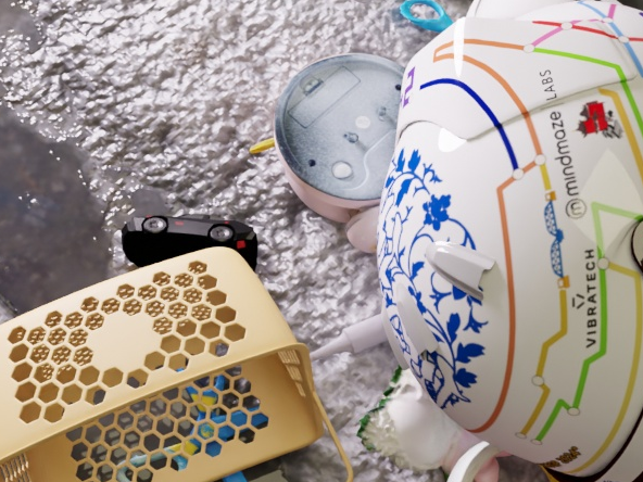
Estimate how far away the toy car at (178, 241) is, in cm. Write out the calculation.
Edges: (122, 240), (258, 243)
Physical size ≈ 9.3 cm
Size in the image = √((258 - 122)² + (243 - 240)²) = 136 px
Focal length ≈ 1000 px
Distance = focal length × physical size / size in the image = 1000 × 9.3 / 136 = 68.4 cm
